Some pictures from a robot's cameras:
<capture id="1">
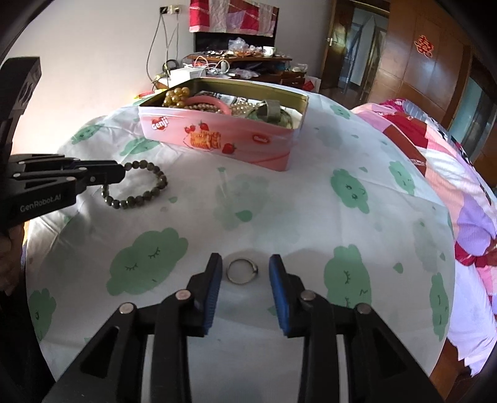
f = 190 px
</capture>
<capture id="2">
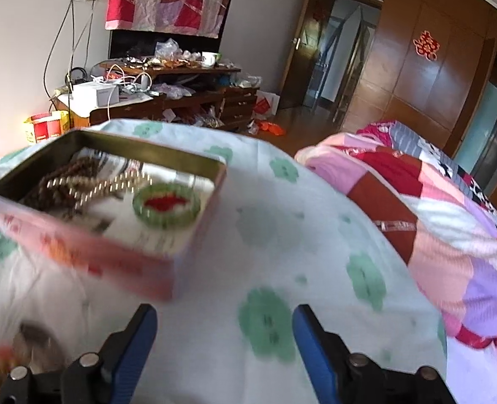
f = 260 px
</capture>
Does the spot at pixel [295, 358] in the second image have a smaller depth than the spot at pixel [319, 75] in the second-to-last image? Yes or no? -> yes
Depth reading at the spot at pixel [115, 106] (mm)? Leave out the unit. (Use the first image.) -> 1027
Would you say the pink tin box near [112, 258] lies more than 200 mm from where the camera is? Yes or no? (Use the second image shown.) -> no
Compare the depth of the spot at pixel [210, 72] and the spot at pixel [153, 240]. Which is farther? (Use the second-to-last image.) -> spot at pixel [210, 72]
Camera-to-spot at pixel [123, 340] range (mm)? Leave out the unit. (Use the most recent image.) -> 69
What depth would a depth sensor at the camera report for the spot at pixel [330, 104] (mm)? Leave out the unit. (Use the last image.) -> 4401
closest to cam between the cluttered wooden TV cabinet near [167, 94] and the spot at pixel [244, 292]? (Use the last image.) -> spot at pixel [244, 292]
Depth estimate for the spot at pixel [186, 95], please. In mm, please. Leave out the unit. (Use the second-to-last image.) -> 220
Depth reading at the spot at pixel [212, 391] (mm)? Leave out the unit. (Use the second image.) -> 124
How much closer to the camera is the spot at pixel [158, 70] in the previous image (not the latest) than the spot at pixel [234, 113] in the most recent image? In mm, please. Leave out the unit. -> 876
